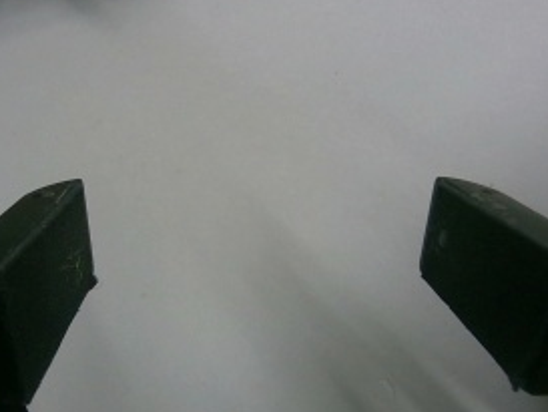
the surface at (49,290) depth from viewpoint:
8 cm
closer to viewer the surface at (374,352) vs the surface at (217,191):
The surface at (374,352)
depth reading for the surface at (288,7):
26 cm
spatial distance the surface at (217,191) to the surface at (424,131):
9 cm
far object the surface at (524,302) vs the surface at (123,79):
The surface at (123,79)
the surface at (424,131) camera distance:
20 cm
